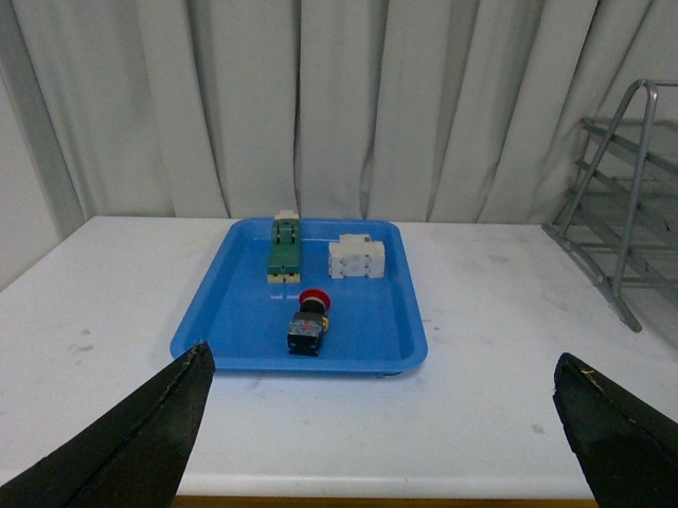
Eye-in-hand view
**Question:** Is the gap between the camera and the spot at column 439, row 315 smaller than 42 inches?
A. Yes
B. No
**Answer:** A

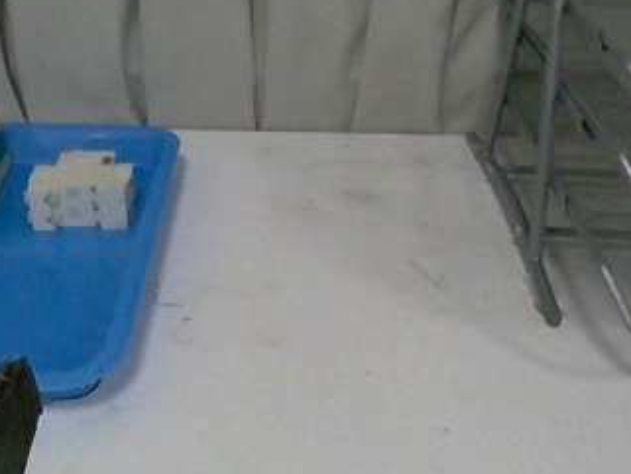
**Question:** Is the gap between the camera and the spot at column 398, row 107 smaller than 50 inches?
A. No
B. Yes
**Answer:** B

